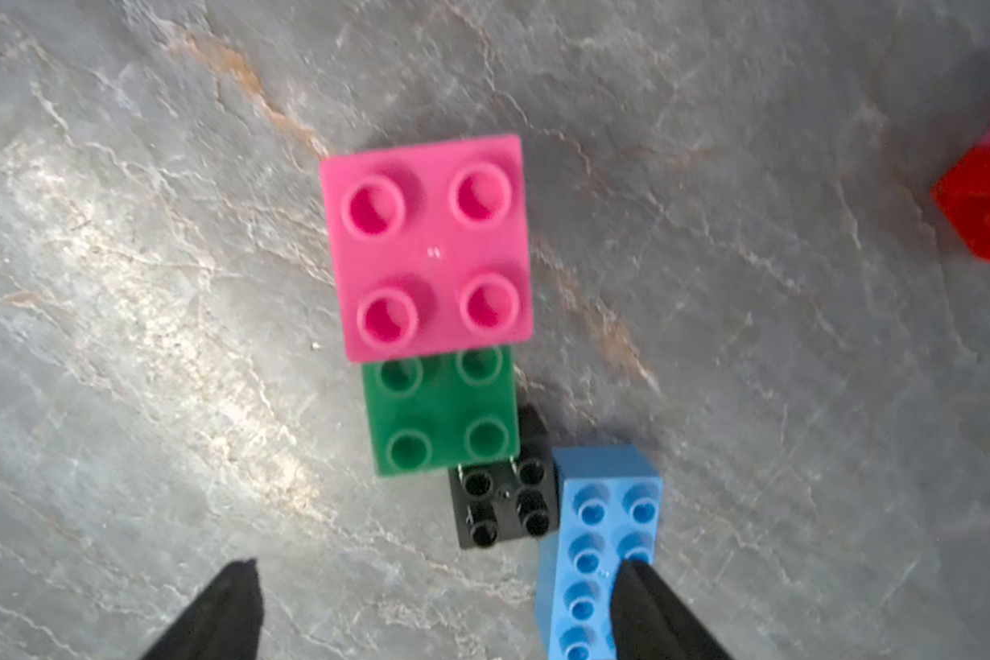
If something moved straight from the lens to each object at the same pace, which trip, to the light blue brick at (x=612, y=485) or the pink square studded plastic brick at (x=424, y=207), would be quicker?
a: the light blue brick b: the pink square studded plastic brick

b

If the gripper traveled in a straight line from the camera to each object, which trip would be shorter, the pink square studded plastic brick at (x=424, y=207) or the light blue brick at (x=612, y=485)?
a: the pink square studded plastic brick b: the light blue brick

a

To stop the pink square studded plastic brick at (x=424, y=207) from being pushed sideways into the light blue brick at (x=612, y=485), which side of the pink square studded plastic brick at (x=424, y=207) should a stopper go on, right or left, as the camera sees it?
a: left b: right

b

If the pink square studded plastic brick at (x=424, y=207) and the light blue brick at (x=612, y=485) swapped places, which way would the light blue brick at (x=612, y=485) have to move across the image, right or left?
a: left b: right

a

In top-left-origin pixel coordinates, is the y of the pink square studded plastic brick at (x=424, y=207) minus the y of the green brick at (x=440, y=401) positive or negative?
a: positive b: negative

b

